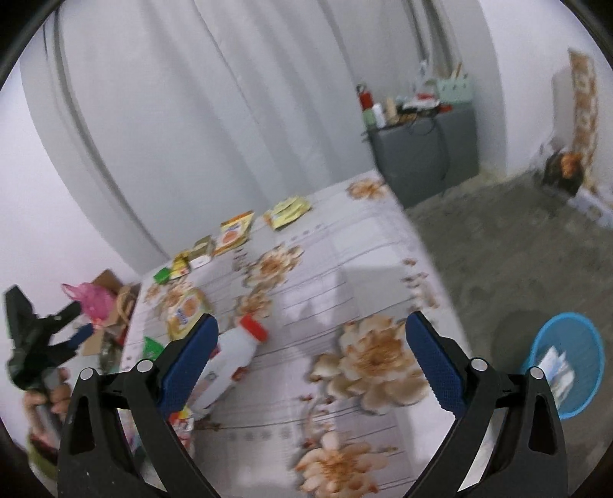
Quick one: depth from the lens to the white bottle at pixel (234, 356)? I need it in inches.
It's about 9.5 inches away.
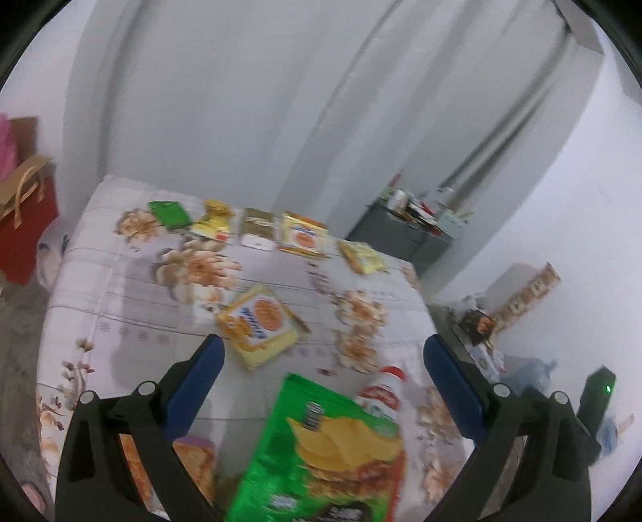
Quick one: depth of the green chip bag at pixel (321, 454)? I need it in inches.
It's about 6.2 inches away.
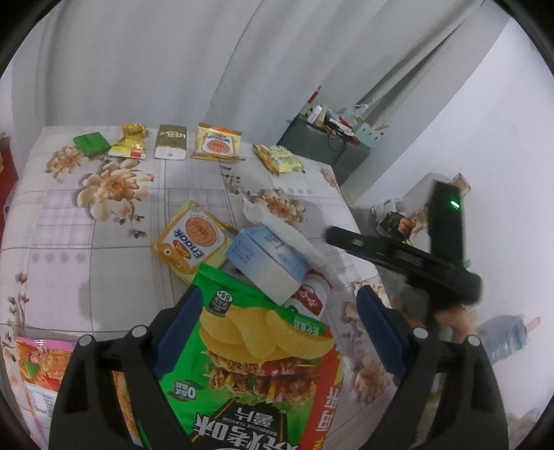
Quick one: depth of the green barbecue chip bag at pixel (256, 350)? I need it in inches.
It's about 5.6 inches away.
